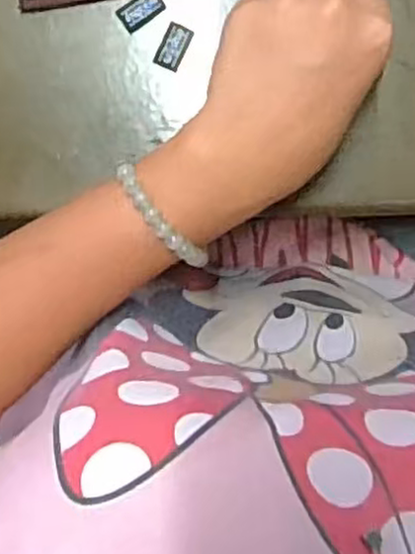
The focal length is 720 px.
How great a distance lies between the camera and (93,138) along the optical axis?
14.60 inches

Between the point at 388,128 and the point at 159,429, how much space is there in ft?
0.669

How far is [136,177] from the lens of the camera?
0.977 ft

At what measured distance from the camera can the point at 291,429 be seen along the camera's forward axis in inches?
10.56

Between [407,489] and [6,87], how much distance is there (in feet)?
0.866

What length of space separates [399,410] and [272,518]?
2.88 inches

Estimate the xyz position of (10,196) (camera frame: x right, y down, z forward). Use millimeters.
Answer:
(-105, -43, 372)

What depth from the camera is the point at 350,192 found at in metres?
0.371

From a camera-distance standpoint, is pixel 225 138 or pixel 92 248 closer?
pixel 225 138

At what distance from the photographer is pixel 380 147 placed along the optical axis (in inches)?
14.47

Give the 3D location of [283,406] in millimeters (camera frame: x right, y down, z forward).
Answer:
(28, 47, 281)

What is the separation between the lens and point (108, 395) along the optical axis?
26.8 cm

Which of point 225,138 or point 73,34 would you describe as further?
point 73,34

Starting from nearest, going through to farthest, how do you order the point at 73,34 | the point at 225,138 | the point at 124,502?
the point at 124,502 < the point at 225,138 < the point at 73,34

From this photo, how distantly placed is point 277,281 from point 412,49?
16.7 centimetres

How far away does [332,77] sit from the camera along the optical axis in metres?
0.282

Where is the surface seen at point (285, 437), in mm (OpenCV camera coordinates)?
(27, 55, 264)

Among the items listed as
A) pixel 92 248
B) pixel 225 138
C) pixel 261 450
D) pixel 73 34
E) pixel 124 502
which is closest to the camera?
pixel 124 502

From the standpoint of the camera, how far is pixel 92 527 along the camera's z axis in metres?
0.227

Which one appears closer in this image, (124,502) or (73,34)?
(124,502)

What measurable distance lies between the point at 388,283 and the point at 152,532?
0.980 ft

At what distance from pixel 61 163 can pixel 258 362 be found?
0.471 feet

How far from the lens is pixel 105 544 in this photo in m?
0.224
